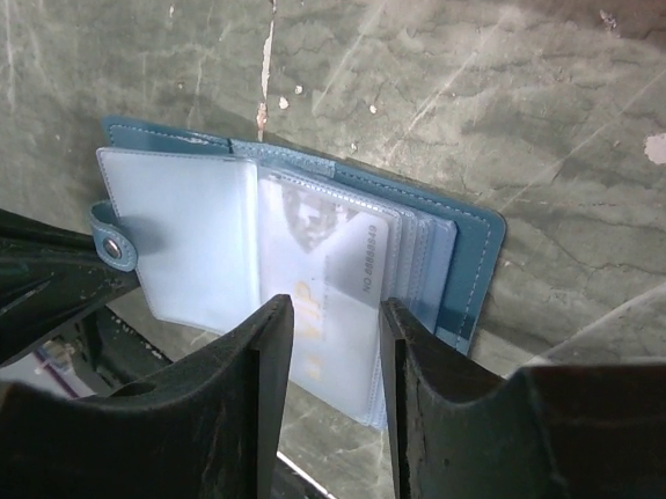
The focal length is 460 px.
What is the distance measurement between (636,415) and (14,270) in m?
0.220

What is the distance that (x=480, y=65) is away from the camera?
0.114 meters

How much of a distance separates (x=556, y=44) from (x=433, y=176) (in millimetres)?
47

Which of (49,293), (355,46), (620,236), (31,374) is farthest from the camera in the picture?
(31,374)

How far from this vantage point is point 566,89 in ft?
0.343

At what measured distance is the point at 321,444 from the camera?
23.3cm

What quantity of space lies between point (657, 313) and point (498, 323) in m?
0.043

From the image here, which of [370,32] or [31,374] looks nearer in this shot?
[370,32]

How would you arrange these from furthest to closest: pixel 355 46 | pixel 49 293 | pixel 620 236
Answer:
pixel 49 293 → pixel 355 46 → pixel 620 236

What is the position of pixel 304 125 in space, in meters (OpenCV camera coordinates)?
(-0.010, -0.042, 0.155)

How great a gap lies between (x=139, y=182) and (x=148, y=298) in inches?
2.54

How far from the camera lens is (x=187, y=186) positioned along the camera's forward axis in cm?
17.6

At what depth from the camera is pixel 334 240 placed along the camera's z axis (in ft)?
0.506

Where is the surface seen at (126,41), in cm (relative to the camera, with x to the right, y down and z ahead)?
(-8.6, -8.7, 19.3)

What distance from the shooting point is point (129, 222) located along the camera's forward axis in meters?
0.190

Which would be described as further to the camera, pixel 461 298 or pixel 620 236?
pixel 461 298

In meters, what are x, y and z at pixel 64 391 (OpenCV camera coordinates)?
(-0.257, 0.137, 0.444)

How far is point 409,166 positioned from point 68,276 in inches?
6.23

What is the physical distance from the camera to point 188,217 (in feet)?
0.600

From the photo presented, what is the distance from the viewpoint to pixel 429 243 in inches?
5.43

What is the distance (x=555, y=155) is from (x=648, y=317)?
49mm

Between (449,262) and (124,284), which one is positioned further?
(124,284)

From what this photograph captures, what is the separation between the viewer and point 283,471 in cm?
26.8
